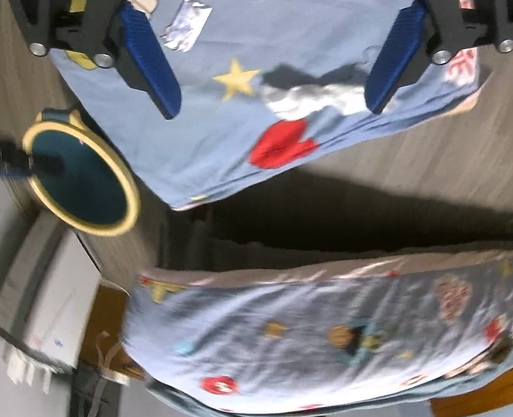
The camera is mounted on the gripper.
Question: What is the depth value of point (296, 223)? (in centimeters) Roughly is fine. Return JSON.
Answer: {"estimate_cm": 81}

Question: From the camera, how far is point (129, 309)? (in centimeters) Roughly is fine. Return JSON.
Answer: {"estimate_cm": 41}

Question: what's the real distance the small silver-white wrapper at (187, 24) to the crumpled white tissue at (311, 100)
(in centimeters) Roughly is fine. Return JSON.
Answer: {"estimate_cm": 16}

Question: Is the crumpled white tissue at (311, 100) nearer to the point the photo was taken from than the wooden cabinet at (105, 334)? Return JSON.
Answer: {"estimate": true}

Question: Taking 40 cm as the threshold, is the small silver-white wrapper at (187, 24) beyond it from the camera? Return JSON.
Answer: {"estimate": false}

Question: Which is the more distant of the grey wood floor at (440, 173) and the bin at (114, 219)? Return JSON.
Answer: {"estimate": "grey wood floor"}

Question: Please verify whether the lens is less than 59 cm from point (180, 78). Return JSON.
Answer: {"estimate": true}

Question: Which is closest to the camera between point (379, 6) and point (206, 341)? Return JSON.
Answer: {"estimate": "point (379, 6)"}

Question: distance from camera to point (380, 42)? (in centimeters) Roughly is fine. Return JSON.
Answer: {"estimate_cm": 22}

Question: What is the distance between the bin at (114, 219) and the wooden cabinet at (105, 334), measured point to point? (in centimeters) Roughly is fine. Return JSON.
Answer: {"estimate_cm": 112}

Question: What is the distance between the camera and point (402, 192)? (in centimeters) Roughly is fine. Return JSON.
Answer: {"estimate_cm": 69}

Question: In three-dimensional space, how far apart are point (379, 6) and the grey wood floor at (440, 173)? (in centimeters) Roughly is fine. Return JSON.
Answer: {"estimate_cm": 62}

